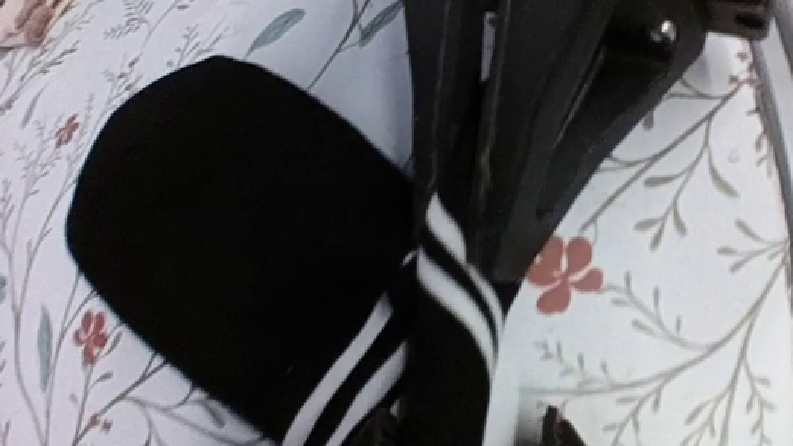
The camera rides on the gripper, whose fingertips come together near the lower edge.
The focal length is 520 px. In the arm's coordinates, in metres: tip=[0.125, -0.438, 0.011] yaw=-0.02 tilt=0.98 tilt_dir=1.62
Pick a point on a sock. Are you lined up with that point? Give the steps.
Sock: at (242, 226)
Going straight down, the gripper lands at: (467, 439)
Offset right in the picture: about -0.055 m
Offset up in the picture: about 0.048 m
Picture right, in the arm's axes = (cos(yaw), sin(yaw)) = (cos(-0.02), sin(-0.02)) = (1.000, -0.020)
Picture up, in the arm's axes = (-sin(yaw), cos(yaw)) = (0.020, 1.000)
Move = offset right * picture right + offset up * picture up = -0.055 * (1.000, -0.020) + 0.048 * (0.020, 1.000) = (-0.054, 0.049) m
New position = tip + move = (0.125, -0.438) + (-0.054, 0.049) = (0.071, -0.389) m
Length of the move = sqrt((-0.054)^2 + 0.049^2) = 0.073 m
Lined up (within 0.02 m)? 0.073 >= 0.02, so no
